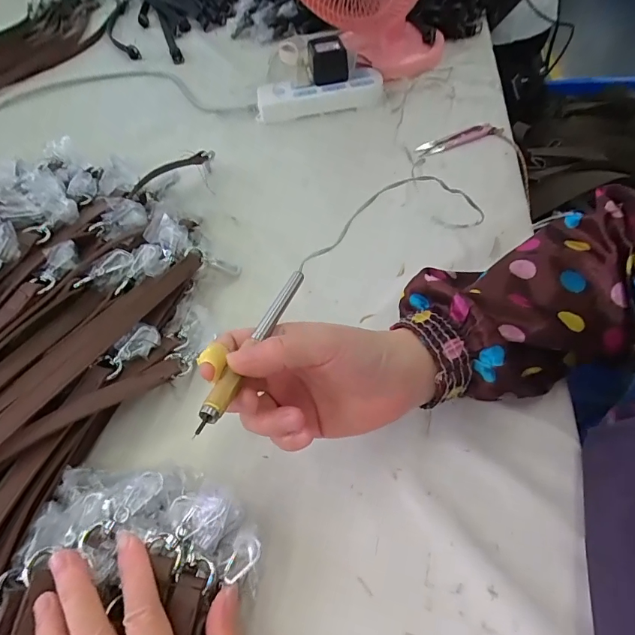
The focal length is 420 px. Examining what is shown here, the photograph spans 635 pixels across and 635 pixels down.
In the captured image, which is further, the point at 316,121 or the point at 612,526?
the point at 316,121

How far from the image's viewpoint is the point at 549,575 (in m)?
0.241

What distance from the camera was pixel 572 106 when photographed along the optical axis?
2.832 ft

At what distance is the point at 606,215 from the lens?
29.5 cm

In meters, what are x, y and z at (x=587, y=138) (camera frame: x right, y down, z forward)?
(0.518, -0.344, 0.811)

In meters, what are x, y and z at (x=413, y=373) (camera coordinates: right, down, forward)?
(0.058, 0.034, 0.257)

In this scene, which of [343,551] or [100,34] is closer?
[343,551]

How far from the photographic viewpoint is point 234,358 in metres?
0.218

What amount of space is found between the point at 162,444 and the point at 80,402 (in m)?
0.064

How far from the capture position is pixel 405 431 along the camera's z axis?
31.1 centimetres

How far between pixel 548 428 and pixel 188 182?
1.477 ft

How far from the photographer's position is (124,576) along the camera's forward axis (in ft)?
0.734

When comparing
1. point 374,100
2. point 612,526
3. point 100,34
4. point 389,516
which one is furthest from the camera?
point 100,34

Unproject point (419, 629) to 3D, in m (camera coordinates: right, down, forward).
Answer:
(0.057, 0.174, 0.236)

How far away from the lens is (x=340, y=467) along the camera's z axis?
300mm

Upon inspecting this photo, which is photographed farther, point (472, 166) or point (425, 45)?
point (425, 45)

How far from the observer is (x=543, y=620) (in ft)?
0.754

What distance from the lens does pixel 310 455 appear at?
0.310 meters

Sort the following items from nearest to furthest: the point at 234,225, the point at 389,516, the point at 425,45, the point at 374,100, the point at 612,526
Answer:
the point at 612,526 → the point at 389,516 → the point at 234,225 → the point at 374,100 → the point at 425,45

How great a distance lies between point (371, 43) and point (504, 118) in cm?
26.5

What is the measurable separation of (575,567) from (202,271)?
0.362m

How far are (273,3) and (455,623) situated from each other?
98.4cm

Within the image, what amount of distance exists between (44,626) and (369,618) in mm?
170
